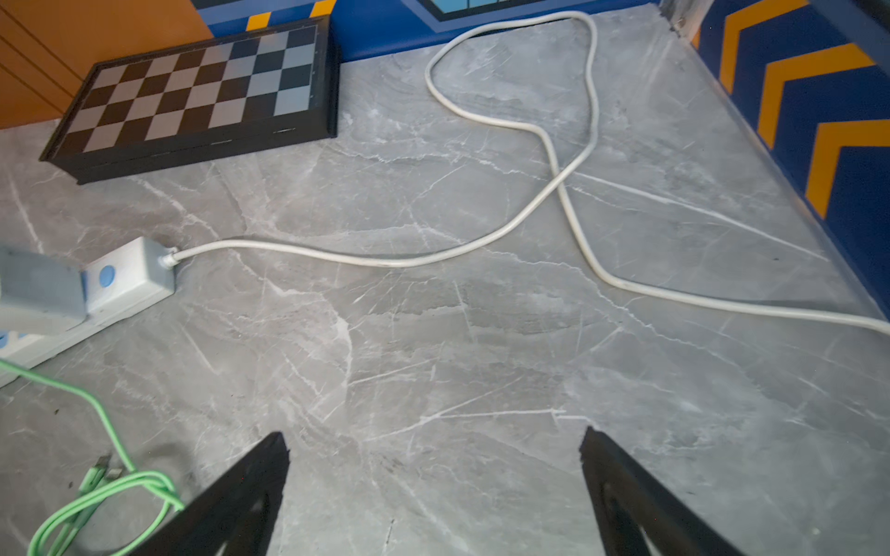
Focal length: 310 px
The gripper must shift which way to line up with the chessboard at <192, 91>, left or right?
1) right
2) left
2)

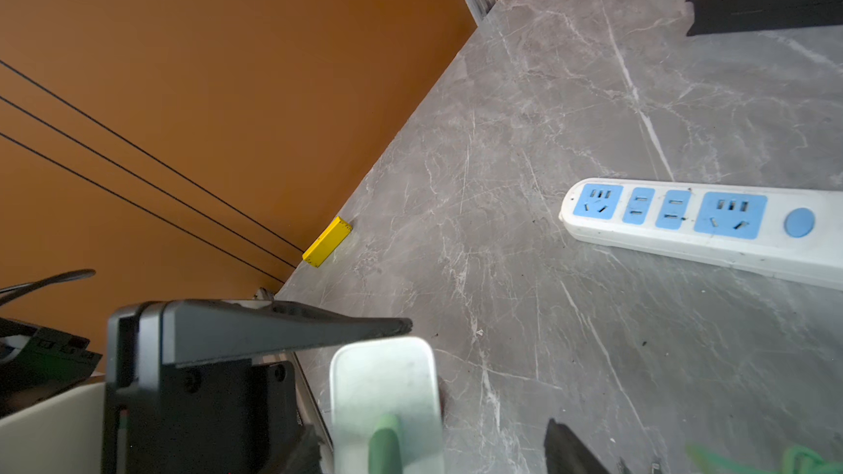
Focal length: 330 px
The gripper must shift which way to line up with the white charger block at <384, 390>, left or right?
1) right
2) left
2)

